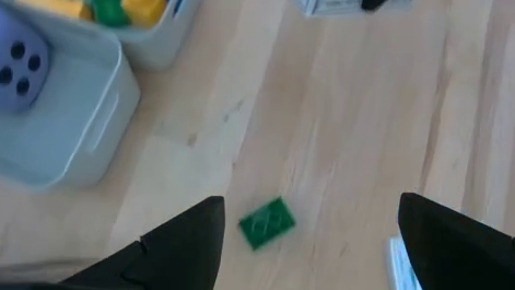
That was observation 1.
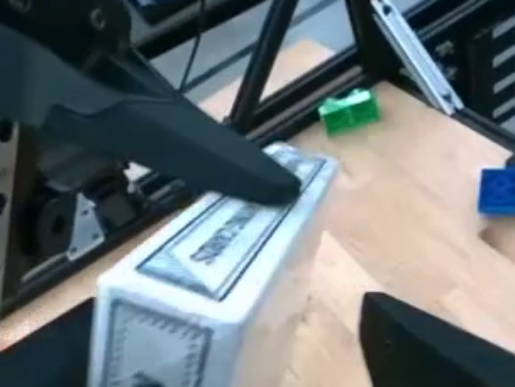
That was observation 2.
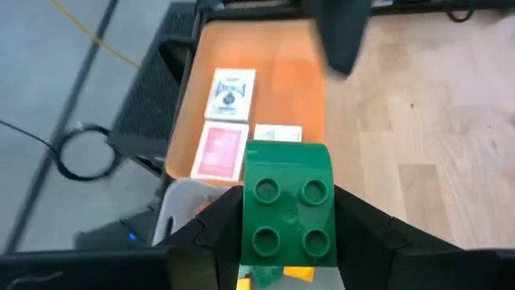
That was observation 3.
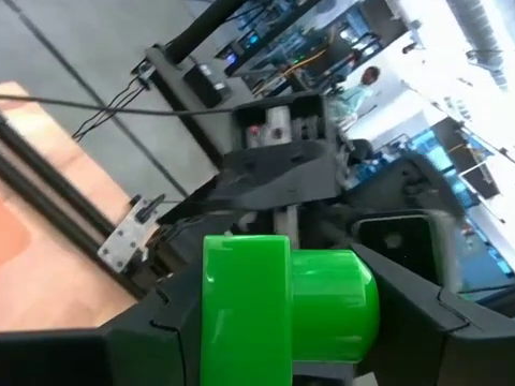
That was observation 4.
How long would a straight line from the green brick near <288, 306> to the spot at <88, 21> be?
Just about 125.5 inches.
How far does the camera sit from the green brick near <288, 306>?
About 2.9 inches.
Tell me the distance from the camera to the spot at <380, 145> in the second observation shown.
It's 24.6 inches away.
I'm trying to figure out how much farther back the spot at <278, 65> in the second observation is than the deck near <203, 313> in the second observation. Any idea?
About 28.6 inches.
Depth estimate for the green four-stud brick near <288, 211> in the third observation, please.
About 3.5 inches from the camera.
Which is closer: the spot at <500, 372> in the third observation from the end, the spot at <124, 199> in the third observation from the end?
That's the spot at <500, 372> in the third observation from the end.
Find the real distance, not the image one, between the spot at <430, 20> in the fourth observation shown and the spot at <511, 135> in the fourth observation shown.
Roughly 67.9 inches in a straight line.
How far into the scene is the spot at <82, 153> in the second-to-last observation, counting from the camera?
Somewhere near 53.4 inches.
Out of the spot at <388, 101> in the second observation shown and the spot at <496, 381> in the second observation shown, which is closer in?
It's the spot at <496, 381> in the second observation shown.
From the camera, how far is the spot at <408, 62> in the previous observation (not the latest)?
Close to 16.2 inches.
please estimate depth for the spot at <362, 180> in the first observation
Approximately 14.0 inches.
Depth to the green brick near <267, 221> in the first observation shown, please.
12.7 inches or so.
